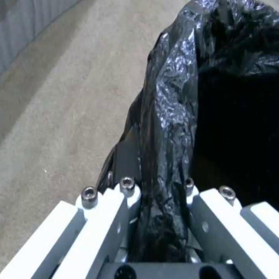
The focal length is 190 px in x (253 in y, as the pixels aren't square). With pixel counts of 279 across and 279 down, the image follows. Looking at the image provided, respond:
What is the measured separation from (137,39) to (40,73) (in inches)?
14.50

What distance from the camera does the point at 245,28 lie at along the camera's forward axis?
0.16 metres

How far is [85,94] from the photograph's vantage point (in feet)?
1.84

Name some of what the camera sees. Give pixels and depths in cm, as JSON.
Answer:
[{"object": "black bag liner", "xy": [173, 97], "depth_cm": 11.0}]

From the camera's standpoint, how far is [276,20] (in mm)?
160

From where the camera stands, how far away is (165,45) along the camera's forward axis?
0.424ft

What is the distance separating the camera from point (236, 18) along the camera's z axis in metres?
0.16

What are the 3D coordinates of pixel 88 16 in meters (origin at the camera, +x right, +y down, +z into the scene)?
(-0.193, -0.350, 0.708)

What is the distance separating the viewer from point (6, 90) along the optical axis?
1.619 ft

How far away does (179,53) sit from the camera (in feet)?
0.40

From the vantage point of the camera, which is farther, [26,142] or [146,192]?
[26,142]

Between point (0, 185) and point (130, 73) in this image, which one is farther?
point (130, 73)

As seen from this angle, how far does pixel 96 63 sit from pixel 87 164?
278 mm

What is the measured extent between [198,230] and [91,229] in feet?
0.17

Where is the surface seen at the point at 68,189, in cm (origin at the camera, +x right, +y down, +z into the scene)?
(-16.6, 8.9, 43.8)

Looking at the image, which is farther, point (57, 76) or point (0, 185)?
point (57, 76)

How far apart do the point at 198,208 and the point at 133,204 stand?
0.03 meters

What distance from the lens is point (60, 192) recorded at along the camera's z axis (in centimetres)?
43.0
